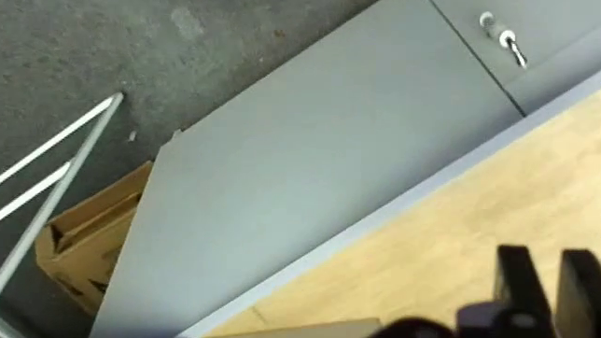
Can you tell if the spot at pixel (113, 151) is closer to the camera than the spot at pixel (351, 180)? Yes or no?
No.
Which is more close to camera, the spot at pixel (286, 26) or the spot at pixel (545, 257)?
The spot at pixel (545, 257).
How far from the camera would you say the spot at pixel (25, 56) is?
Approximately 1077 millimeters.
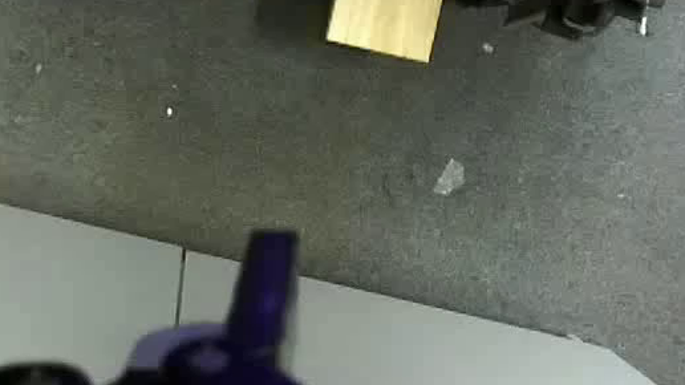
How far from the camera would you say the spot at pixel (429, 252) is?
Approximately 1013 millimeters.
